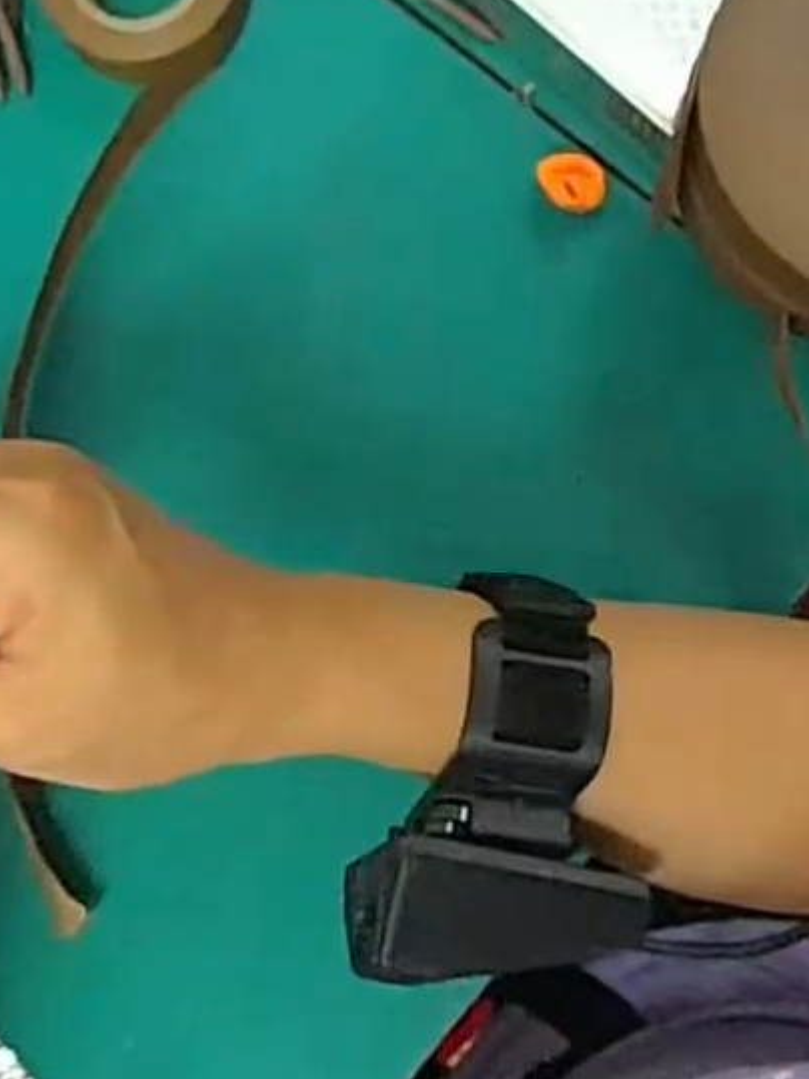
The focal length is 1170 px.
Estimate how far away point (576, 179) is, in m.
0.358
